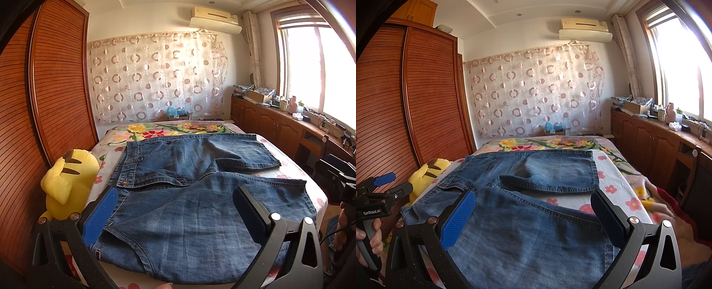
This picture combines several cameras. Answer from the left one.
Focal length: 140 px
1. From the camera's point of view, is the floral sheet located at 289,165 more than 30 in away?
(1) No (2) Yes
1
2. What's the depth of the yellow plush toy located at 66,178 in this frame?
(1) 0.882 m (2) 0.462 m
2
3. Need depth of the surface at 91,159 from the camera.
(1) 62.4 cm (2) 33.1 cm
1
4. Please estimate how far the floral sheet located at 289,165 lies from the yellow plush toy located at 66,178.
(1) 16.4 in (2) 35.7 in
2
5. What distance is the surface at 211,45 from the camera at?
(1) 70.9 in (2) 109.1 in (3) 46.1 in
1
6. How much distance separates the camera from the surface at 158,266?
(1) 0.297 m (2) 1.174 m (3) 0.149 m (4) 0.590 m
3
